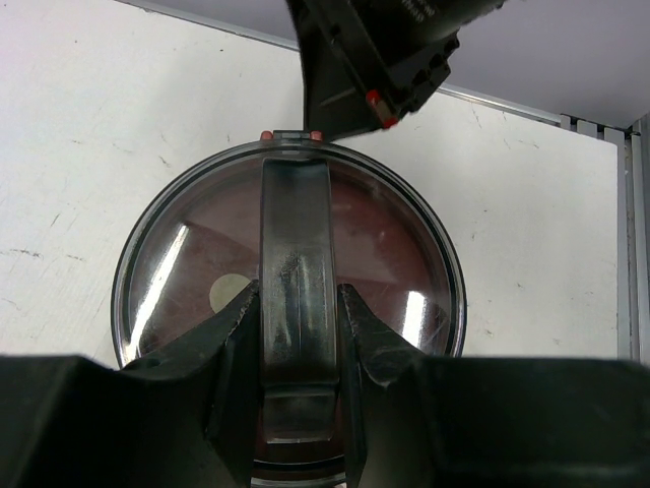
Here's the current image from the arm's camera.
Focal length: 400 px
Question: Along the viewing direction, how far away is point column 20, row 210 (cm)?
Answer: Depth: 32.2 centimetres.

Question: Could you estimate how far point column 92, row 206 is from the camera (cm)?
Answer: That's 32.8 centimetres.

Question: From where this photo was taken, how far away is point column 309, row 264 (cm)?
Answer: Estimated at 12.8 centimetres.

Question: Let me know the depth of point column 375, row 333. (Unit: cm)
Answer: Approximately 9.5 centimetres.

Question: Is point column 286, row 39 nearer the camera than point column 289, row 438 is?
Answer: no

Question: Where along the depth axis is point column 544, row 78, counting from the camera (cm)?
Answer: Looks like 40.7 centimetres.

